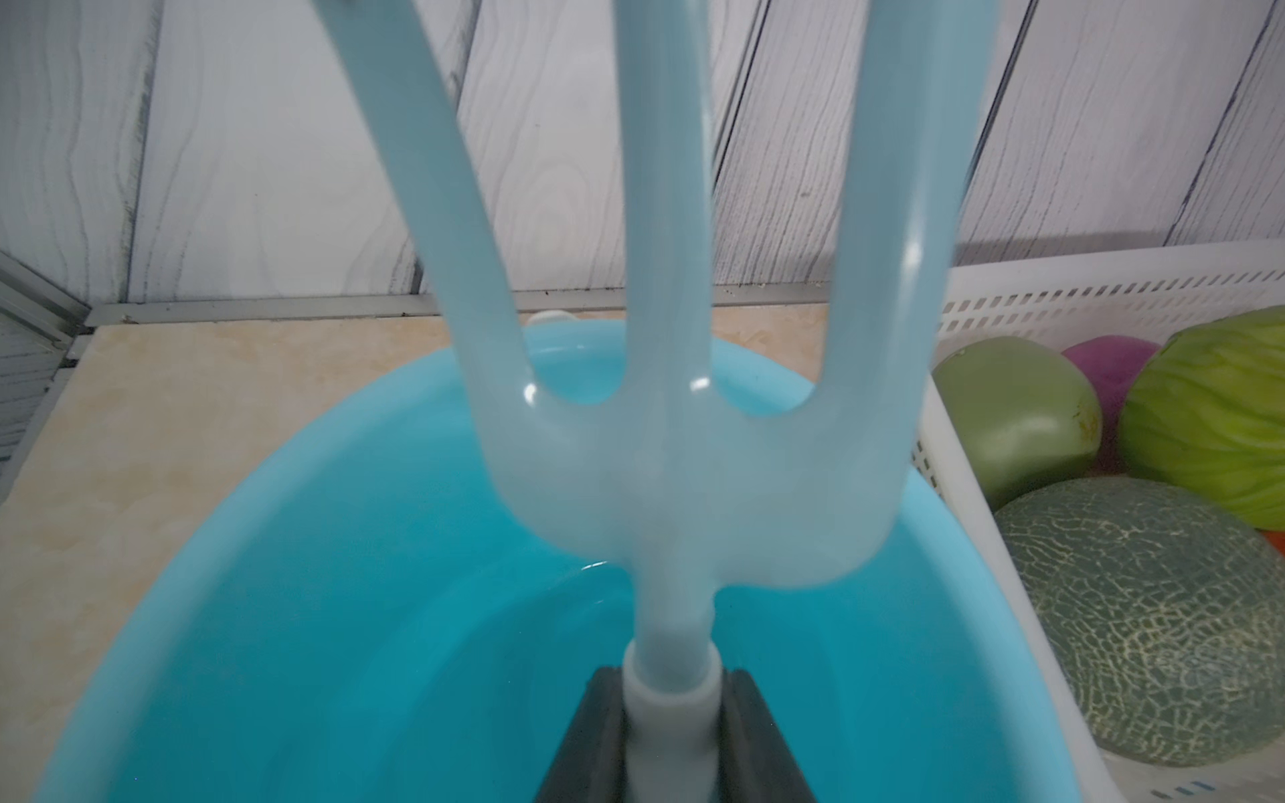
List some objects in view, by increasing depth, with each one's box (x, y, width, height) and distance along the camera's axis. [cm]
- green round fruit: [933, 337, 169, 172]; 24.2 cm
- purple vegetable: [1063, 335, 97, 138]; 27.5 cm

